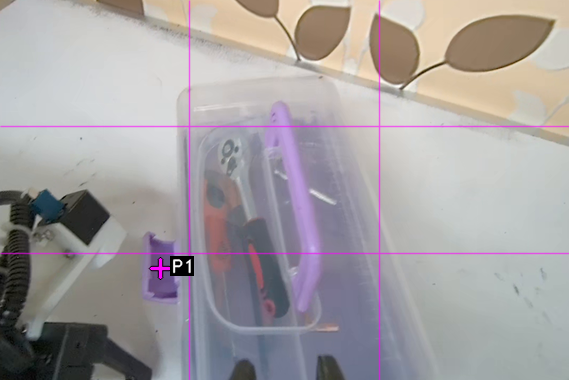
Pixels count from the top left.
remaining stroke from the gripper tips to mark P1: 16 centimetres
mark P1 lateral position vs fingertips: Left: 10 centimetres
